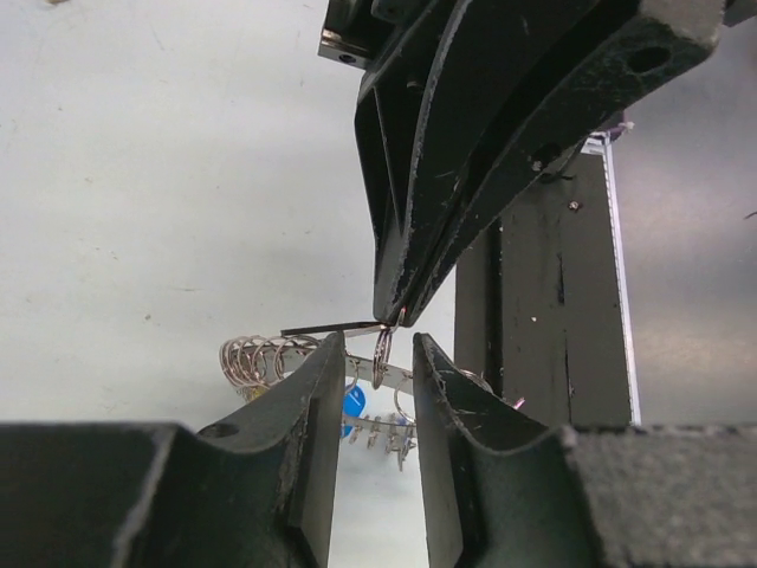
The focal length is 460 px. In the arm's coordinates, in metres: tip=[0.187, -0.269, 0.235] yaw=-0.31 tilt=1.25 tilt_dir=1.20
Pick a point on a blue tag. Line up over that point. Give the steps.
Blue tag: at (353, 407)
Spot straight below the gripper: (335, 414)
Gap right in the image ≈ 0.013 m
Gap up in the image ≈ 0.005 m
Image right, in the arm's axes = (cos(yaw), sin(yaw)) = (cos(-0.31), sin(-0.31)) = (0.952, -0.305)
Image up, in the arm's axes = (-sin(yaw), cos(yaw)) = (0.305, 0.952)
Move = gap right * image right + gap up * image up = 0.013 * (0.952, -0.305) + 0.005 * (0.305, 0.952) = (0.014, 0.001) m
Target = tip + move = (0.187, -0.269) + (0.014, 0.001) = (0.201, -0.268) m
Length of the move = sqrt(0.014^2 + 0.001^2) = 0.014 m
Already lined up (within 0.02 m)? 0.014 < 0.02, so yes
